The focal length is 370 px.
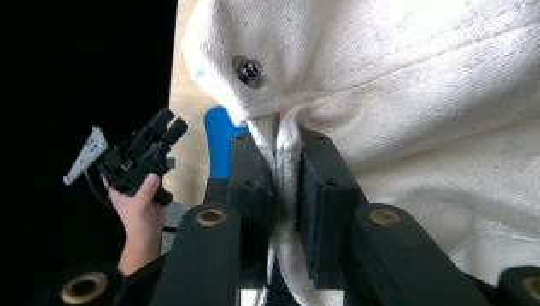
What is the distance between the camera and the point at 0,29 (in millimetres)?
981

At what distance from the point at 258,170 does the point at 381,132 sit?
5.6 centimetres

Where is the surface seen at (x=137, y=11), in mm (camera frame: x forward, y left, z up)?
(1314, 488, 523)

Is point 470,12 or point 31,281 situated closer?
point 470,12

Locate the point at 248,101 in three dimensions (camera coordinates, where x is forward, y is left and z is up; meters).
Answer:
(0.095, 0.006, 0.013)

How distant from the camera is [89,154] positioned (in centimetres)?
48.5

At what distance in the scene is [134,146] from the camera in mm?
544

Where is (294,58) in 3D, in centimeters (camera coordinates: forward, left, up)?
(11.5, -0.8, 2.9)

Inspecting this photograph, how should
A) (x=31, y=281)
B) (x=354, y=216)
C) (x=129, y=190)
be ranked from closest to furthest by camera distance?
(x=354, y=216)
(x=129, y=190)
(x=31, y=281)

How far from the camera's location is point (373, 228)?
69 mm

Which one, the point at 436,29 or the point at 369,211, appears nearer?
the point at 369,211

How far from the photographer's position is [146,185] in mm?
517

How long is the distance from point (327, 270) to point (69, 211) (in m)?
1.363

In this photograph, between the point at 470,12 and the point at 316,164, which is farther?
the point at 470,12

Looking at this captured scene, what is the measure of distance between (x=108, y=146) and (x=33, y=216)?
0.867 metres

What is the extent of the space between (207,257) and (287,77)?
0.070m

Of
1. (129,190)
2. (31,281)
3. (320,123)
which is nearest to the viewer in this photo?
(320,123)

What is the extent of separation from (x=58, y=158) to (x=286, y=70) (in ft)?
4.191

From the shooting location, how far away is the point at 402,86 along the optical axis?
0.404 ft

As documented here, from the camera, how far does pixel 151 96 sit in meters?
1.428

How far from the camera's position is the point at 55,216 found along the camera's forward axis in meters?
1.206

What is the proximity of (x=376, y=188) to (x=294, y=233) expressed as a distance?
0.062 m

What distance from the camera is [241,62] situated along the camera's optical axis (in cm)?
10.1
